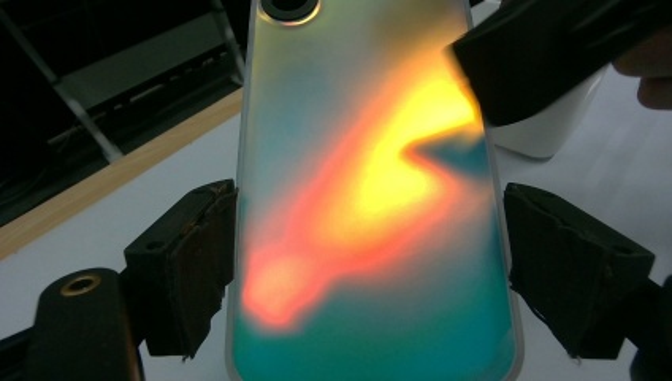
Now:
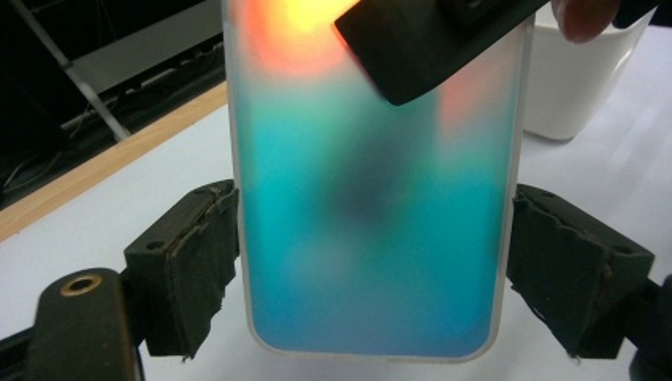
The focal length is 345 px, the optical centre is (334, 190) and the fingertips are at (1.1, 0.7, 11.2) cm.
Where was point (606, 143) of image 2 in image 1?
[583, 160]
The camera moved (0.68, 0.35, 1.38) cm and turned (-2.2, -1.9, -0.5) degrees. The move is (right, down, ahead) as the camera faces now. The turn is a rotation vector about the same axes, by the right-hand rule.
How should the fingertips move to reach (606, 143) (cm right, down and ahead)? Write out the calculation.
Match in image 1: (583, 160)
Lens distortion: small
With the camera's turn undone = (583, 160) rotated by (2.2, 1.9, 0.5) degrees = (602, 148)
Parallax in y = 148 - 143 = 5 px, too small to triangulate
Estimated depth ~ 27.3 cm
Right of the camera ~ 21.8 cm
Down from the camera ~ -3.7 cm
From the fingertips = (right, down, depth) - fingertips = (21.8, -3.7, 27.3) - (1.1, 0.7, 11.2) = (20.7, -4.4, 16.1) cm
Between the fingers? no
